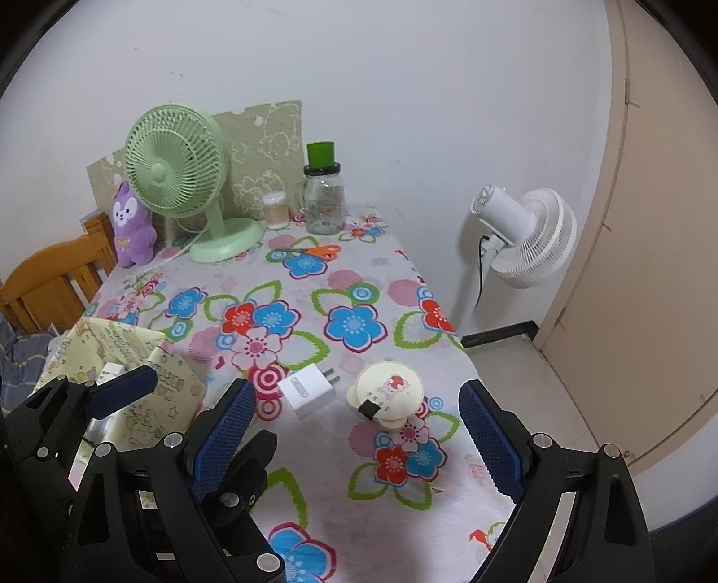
Prompt: Of the two, the black strap at column 369, row 409 and pixel column 411, row 468, which is closest to the camera? Reply in plain English.
Response: Pixel column 411, row 468 is the nearer one.

Prompt: How much distance separates the camera from the yellow patterned fabric box at column 135, row 359? I need it in centimetres. Round it. Reply in plain English.
Response: Maybe 25 cm.

Prompt: Please report the distance between the lens and the white charger plug at column 310, row 389. I need it in centimetres. Round it. Reply in plain English.
Response: Roughly 26 cm.

Prompt: Please estimate how far the yellow patterned fabric box at column 135, row 359 lies from the black strap at column 369, row 409. I need it in centimetres. Round it. Reply in plain English.
Response: approx 28 cm

